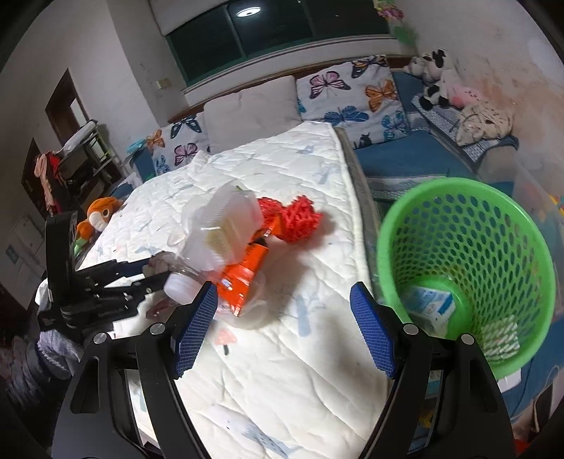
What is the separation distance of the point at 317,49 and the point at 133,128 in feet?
5.571

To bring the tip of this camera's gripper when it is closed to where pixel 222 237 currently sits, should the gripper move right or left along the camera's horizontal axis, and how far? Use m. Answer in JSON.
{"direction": "left", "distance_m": 0.053}

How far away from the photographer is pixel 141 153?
1.411m

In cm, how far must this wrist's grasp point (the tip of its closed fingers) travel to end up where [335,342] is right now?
8.7

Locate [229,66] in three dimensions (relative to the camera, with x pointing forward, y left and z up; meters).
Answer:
(1.605, 0.519, 1.528)

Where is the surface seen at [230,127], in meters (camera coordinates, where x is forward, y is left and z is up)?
(1.123, 0.303, 0.573)

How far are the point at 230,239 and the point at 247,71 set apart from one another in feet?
6.459

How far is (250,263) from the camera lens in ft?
0.610

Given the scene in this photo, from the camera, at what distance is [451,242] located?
30.0 centimetres

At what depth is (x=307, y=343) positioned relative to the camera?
17.6 centimetres

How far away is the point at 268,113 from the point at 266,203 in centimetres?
96.2

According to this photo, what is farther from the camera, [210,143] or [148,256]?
[210,143]

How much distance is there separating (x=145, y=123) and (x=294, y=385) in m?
1.942

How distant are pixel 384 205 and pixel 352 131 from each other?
0.523 metres

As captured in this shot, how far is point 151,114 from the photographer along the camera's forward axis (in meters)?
1.324

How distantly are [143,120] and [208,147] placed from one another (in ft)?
2.570

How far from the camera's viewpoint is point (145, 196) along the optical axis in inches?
24.16

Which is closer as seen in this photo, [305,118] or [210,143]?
[305,118]

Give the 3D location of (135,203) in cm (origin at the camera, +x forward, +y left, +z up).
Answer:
(60.3, 49.5, 8.0)

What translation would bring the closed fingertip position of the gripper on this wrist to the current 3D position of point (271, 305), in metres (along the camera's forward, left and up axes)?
(0.086, 0.014, -0.044)

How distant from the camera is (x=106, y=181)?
1.673 meters

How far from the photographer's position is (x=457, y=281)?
0.329m

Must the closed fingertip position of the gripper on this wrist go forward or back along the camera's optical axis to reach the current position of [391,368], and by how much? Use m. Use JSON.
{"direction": "back", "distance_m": 0.069}

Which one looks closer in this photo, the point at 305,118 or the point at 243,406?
the point at 243,406

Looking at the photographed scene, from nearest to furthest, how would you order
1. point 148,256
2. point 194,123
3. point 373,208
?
point 373,208
point 148,256
point 194,123

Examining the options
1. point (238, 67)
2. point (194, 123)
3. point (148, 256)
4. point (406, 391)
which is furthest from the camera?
point (238, 67)

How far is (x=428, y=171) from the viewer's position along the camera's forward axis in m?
0.731
